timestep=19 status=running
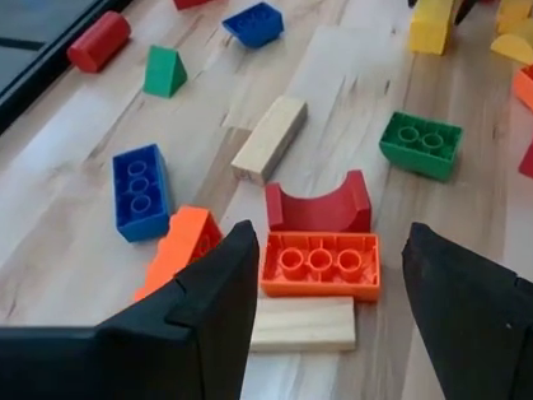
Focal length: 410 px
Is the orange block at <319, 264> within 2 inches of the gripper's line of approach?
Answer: No
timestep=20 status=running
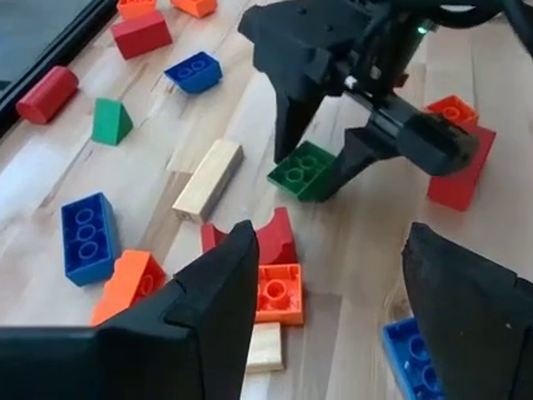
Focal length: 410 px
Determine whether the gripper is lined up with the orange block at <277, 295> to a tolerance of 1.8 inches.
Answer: No
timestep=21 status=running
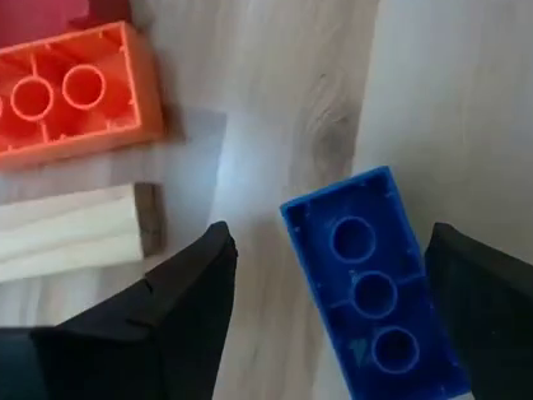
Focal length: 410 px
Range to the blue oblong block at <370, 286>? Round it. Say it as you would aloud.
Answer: Four inches
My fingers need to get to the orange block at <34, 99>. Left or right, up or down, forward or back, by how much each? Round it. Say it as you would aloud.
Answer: Three inches left, then one inch up, then one inch forward
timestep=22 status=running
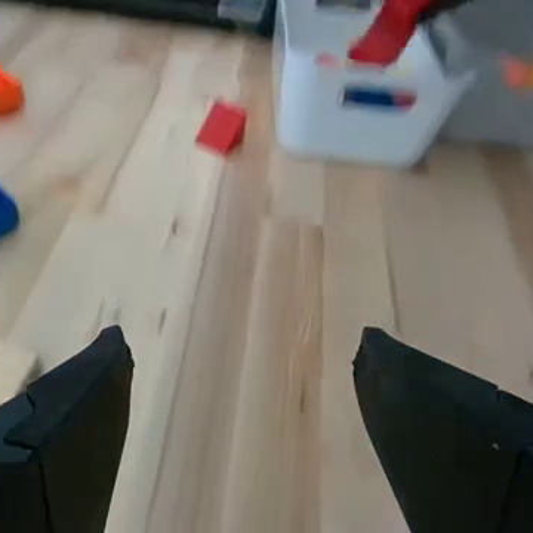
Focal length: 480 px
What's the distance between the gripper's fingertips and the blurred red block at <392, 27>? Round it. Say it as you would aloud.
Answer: Thirteen inches
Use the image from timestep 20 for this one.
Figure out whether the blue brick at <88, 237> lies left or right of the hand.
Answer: Left
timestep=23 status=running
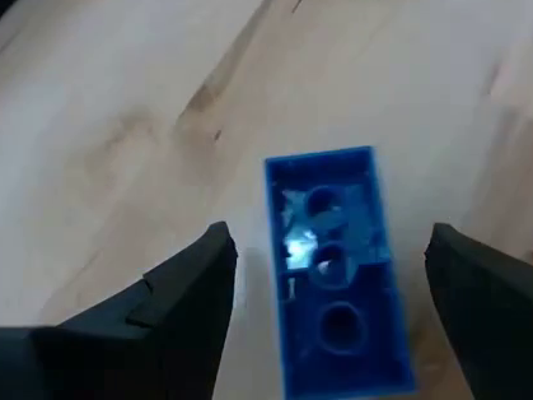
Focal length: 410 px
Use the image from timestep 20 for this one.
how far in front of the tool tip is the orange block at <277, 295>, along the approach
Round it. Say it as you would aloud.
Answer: Five inches
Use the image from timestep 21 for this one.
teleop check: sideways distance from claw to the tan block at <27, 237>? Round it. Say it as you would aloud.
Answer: Four inches left
